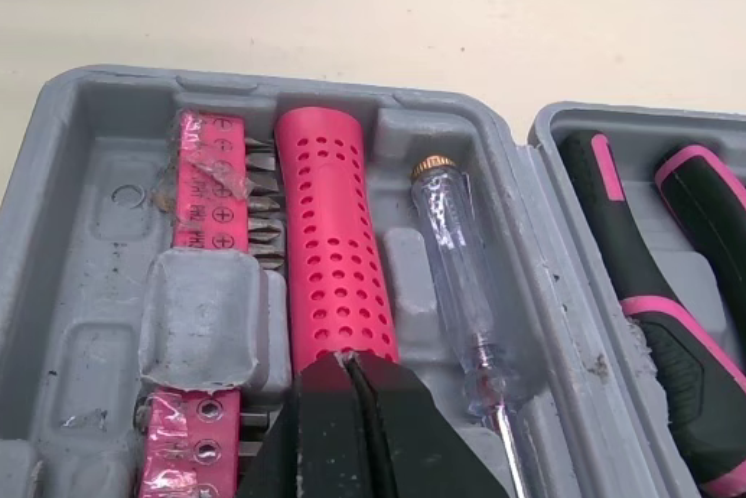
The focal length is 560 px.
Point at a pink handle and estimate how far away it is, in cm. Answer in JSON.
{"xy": [332, 251], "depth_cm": 11.7}
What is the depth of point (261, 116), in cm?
14.2
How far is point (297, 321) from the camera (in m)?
0.112
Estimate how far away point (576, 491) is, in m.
0.097
